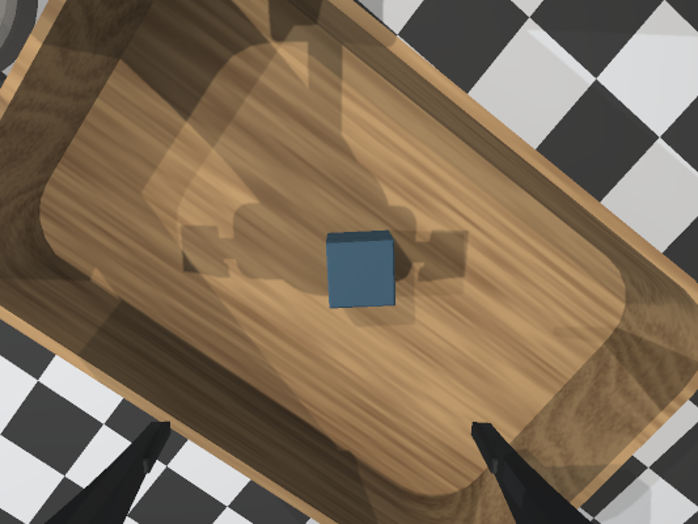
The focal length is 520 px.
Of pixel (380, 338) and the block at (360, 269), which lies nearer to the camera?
The block at (360, 269) is in front.
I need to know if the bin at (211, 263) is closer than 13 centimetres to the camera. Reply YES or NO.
NO
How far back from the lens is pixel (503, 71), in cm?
It's about 27.5 centimetres away.
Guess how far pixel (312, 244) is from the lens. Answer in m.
It's 0.290 metres away.
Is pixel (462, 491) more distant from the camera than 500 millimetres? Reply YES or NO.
NO
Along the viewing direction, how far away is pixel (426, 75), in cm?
I'd estimate 20.8 centimetres.
